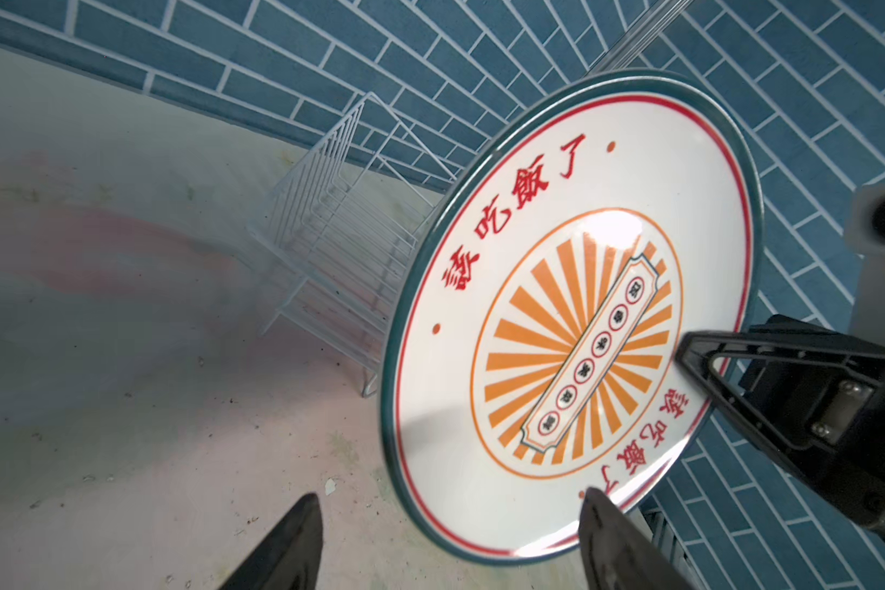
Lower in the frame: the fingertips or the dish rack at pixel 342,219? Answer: the fingertips
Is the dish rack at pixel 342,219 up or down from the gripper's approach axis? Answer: down
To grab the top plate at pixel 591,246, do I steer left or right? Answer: right
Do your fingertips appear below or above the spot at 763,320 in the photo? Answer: below
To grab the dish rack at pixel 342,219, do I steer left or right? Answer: left
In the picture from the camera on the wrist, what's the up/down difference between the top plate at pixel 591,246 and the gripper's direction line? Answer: 46 mm up
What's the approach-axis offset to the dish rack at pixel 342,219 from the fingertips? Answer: roughly 416 mm
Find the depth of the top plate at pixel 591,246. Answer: roughly 125 mm
